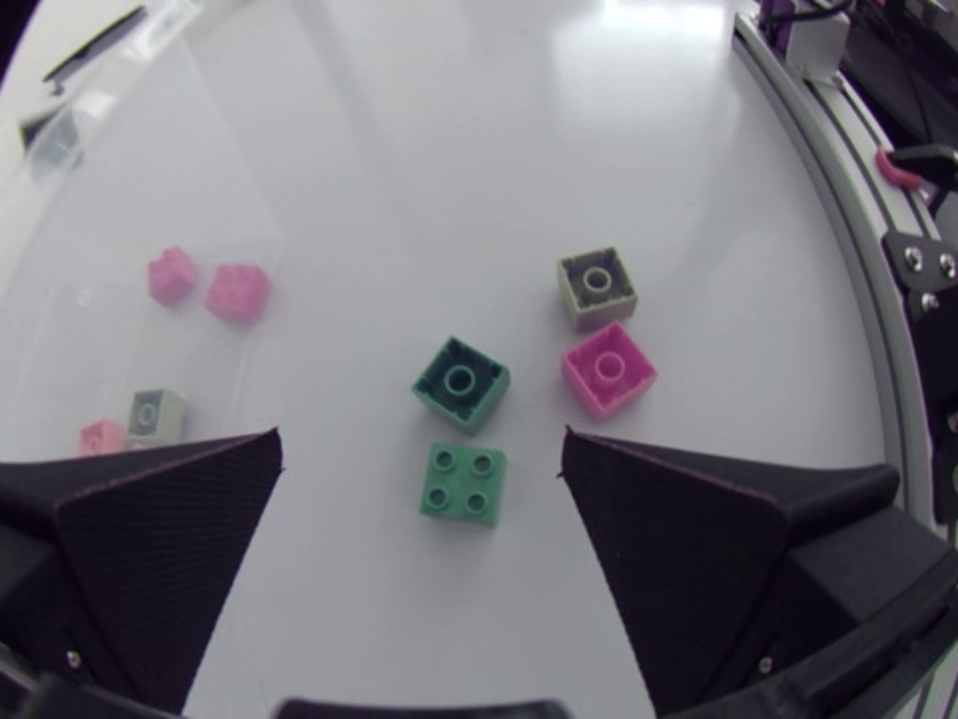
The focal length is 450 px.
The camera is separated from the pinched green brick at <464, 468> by 18.0 centimetres.
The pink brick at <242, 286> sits 25.9 centimetres from the camera.
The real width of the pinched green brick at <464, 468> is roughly 3.1 centimetres.
